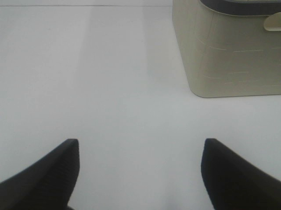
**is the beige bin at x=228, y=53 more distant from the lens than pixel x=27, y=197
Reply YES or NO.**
YES

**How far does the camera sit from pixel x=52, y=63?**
50.6 cm

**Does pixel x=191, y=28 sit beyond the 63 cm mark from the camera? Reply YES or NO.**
NO

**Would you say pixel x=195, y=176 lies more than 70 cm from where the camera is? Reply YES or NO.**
NO

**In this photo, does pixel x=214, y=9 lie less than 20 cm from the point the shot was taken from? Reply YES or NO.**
NO

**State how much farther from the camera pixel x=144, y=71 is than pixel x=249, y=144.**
11.2 cm

